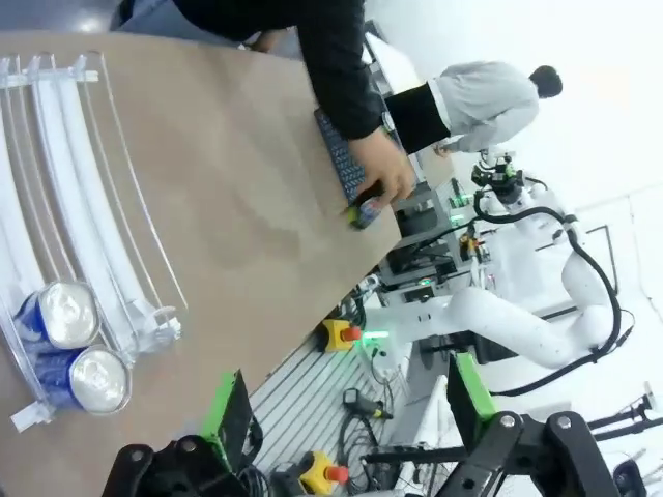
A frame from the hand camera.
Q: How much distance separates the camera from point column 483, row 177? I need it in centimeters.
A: 100.0
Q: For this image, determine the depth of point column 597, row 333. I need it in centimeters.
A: 72.4
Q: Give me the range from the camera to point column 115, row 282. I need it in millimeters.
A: 383
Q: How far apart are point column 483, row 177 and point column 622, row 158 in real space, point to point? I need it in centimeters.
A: 333.5
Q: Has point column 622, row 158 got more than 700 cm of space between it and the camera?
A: nope
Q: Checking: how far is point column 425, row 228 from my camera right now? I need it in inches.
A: 107.6
